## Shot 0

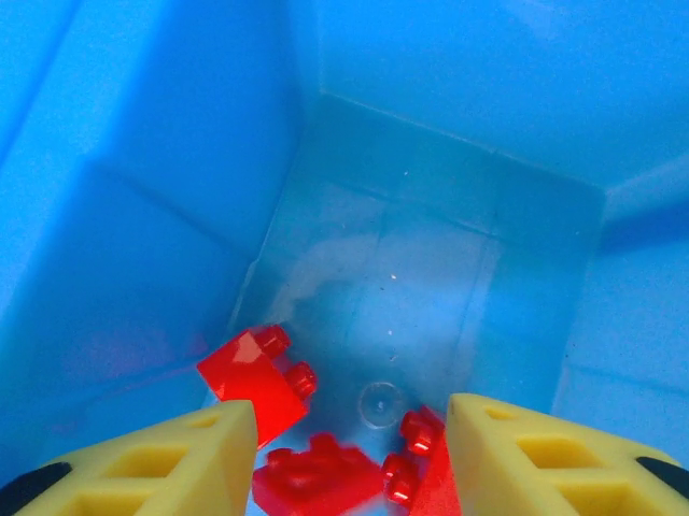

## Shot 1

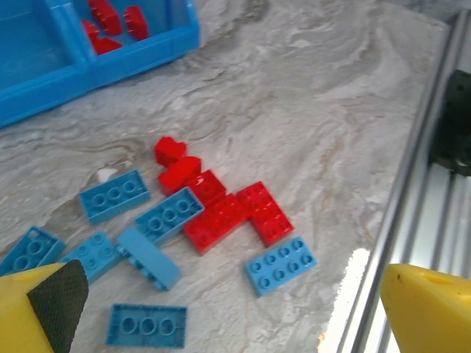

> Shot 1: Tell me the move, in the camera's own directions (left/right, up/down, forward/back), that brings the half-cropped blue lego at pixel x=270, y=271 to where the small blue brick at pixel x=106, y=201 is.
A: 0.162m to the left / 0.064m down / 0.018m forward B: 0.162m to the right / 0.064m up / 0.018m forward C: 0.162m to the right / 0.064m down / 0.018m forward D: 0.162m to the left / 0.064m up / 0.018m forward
D
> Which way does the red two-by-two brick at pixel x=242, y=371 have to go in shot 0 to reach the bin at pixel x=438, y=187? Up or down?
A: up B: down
A
